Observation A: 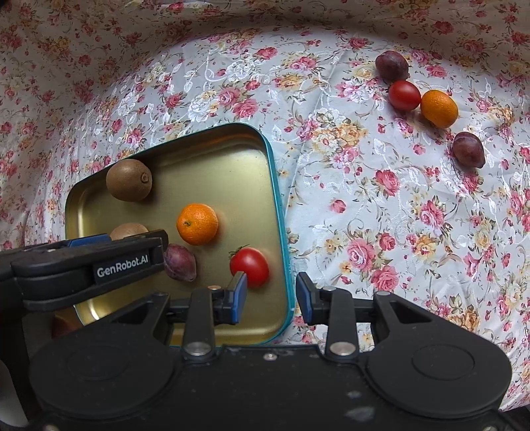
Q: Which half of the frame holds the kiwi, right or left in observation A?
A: left
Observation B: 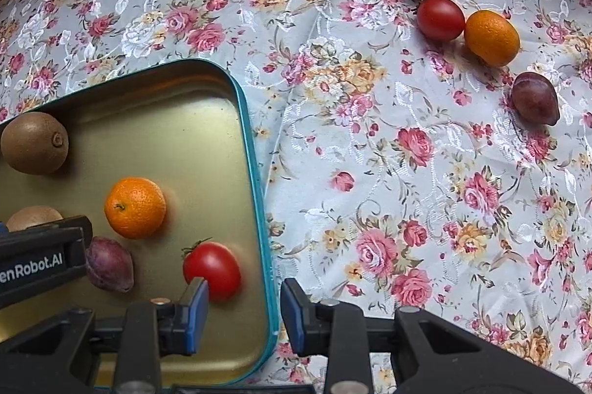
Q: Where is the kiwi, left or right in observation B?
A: left
